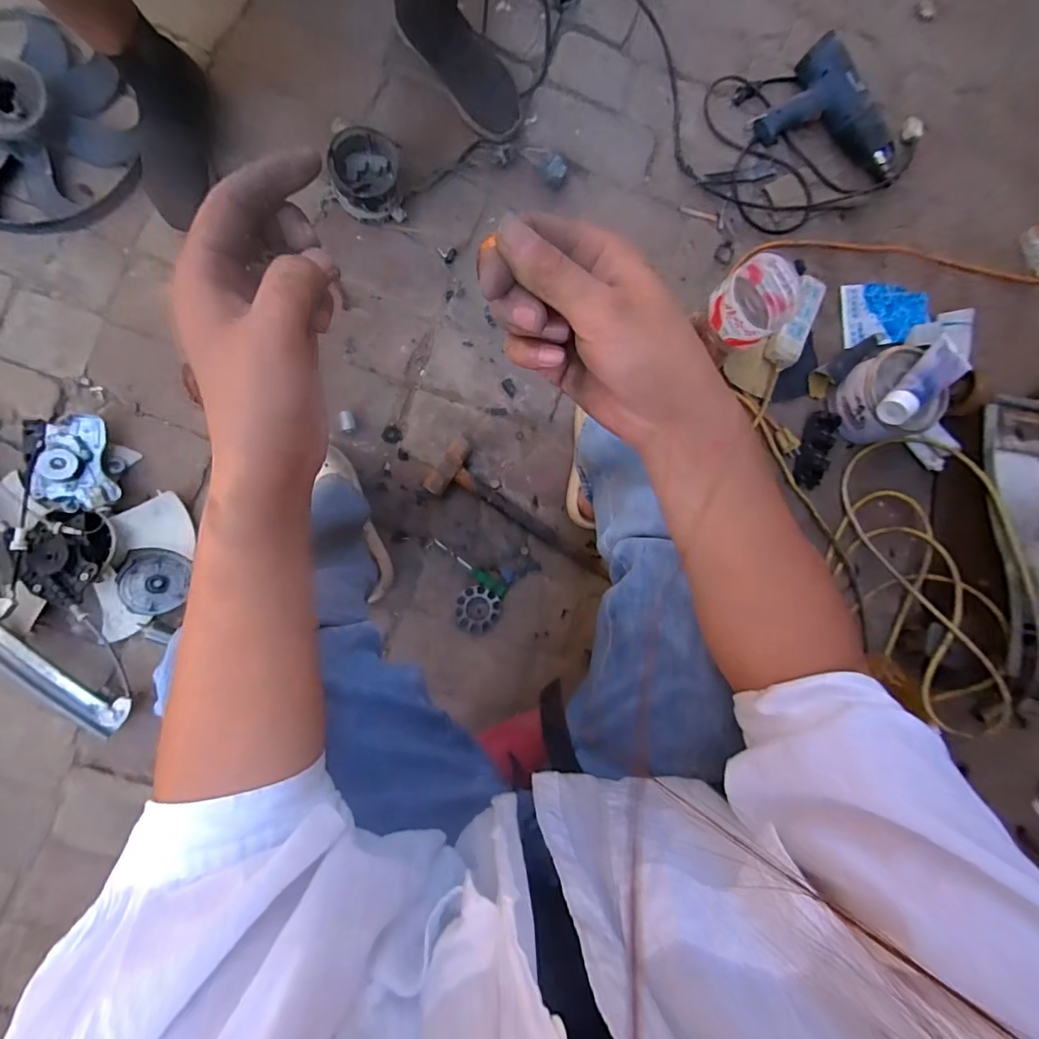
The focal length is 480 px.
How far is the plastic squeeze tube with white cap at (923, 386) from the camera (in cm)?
77.6
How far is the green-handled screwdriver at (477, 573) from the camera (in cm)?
79.5
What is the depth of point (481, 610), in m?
0.793
